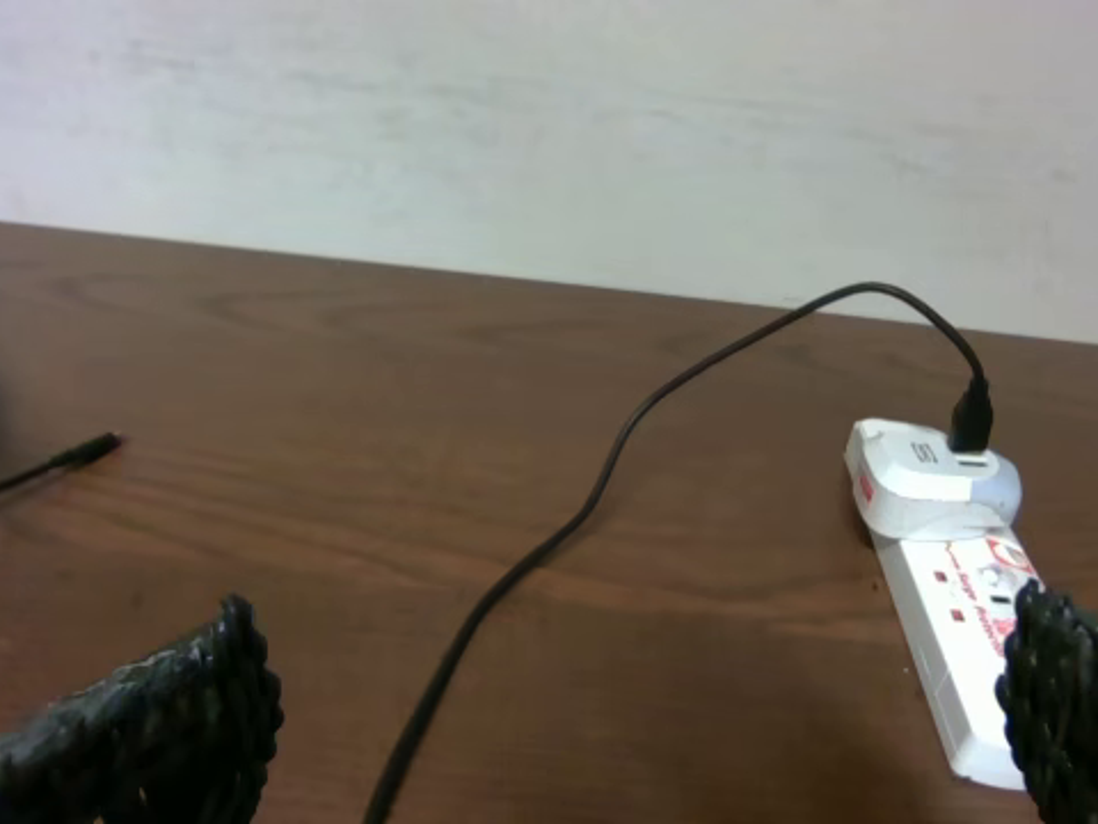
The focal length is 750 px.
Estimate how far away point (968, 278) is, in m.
0.596
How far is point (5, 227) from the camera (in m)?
0.615
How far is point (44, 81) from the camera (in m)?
0.560
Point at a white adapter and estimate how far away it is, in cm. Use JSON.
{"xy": [936, 495], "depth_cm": 32.2}
